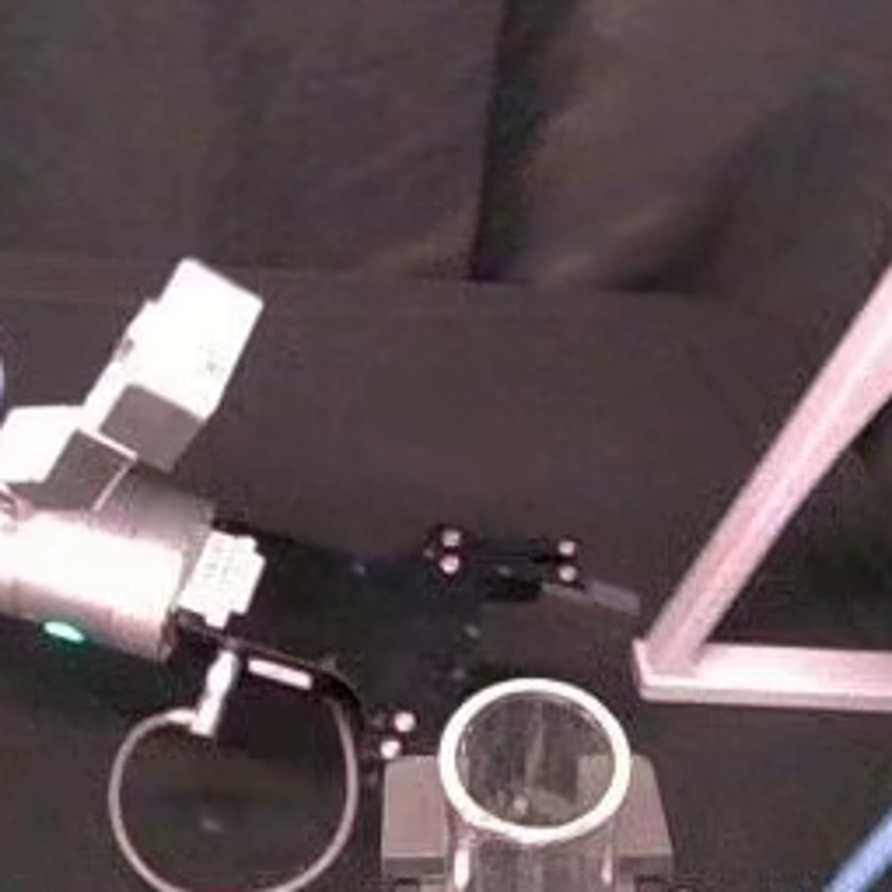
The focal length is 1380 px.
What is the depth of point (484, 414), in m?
0.782
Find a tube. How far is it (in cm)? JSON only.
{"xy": [536, 767], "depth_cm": 17.0}
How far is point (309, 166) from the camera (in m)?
0.853
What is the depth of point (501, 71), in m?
0.835
